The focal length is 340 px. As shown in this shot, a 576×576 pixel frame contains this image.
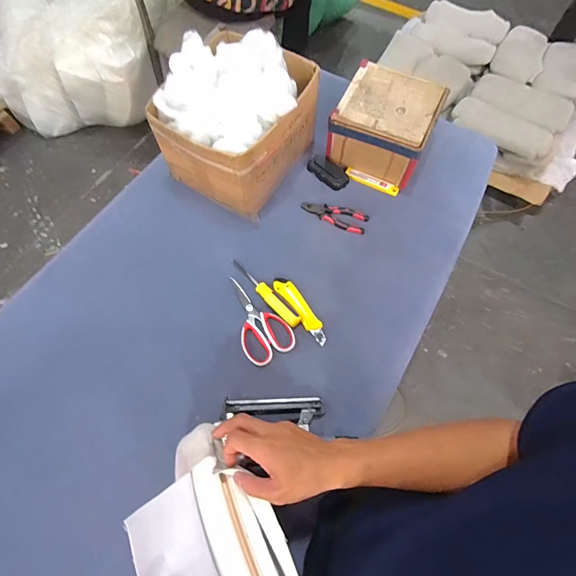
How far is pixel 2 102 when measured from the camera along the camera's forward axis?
1.822m

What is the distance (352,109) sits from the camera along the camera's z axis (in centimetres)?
76.0

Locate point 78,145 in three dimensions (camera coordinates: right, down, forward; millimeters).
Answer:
(-1151, -783, 1872)

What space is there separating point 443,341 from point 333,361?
0.945 metres

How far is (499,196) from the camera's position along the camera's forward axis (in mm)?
1707

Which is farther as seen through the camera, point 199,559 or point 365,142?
point 365,142

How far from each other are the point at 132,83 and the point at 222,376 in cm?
151.9

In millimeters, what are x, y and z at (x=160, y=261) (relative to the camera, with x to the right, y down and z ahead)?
(-285, -59, 763)

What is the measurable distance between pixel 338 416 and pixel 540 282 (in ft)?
4.596

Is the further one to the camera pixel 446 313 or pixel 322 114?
pixel 446 313

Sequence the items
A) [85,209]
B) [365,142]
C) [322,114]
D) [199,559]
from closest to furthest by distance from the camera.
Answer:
[199,559] < [365,142] < [322,114] < [85,209]

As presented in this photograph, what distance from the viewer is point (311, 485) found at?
0.372 m

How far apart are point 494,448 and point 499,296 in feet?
4.520

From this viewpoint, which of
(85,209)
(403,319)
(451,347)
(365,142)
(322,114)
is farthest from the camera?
(85,209)

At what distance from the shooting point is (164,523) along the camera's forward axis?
41.8cm

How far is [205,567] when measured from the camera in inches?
16.39

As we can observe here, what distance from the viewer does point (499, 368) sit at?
139.7 cm

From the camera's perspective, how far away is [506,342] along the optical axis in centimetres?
143.0

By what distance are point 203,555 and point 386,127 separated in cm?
81.3

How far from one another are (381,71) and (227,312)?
67.3 centimetres

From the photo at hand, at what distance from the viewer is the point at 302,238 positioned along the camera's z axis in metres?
0.779

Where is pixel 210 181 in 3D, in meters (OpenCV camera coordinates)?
(-0.166, -0.228, 0.734)

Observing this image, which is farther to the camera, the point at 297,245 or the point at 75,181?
the point at 75,181
